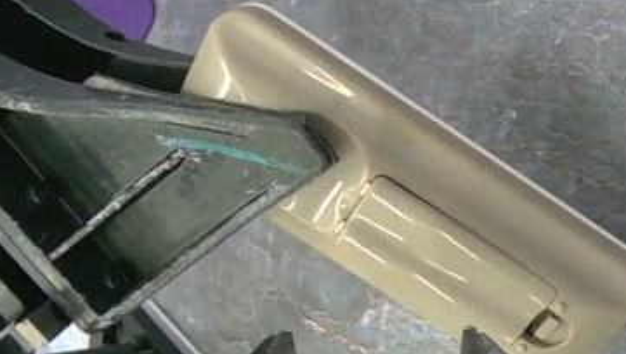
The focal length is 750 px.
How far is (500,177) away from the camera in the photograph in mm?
184

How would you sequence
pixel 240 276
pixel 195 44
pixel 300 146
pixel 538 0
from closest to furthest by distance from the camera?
pixel 300 146 < pixel 538 0 < pixel 240 276 < pixel 195 44

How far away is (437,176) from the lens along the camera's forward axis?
184 mm

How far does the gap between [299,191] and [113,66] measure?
0.242 feet

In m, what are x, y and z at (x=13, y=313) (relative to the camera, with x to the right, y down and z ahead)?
(-0.081, 0.038, 0.209)

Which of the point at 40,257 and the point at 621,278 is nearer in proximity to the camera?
the point at 621,278

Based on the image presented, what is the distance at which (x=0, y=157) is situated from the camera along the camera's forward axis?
0.676 feet

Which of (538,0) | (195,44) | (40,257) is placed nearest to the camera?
(40,257)

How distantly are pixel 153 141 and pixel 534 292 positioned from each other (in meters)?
0.103

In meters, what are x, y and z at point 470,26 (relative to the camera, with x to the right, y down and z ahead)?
(0.054, -0.050, 0.256)

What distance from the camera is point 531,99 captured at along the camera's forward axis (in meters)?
0.234

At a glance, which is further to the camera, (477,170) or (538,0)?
(538,0)

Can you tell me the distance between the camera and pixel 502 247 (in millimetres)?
184

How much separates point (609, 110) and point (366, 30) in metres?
0.116

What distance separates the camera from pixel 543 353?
18.9 centimetres

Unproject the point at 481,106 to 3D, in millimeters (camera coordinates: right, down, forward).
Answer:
(57, -23, 252)

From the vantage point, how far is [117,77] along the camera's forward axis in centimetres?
22.5

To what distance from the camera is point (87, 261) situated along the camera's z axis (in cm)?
20.8

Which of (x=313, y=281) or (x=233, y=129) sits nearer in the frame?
(x=233, y=129)

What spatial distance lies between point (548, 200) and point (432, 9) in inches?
4.28

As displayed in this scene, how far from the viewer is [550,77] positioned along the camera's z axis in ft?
0.750

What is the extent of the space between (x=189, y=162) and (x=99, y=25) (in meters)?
0.070

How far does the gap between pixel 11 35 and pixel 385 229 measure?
0.127m
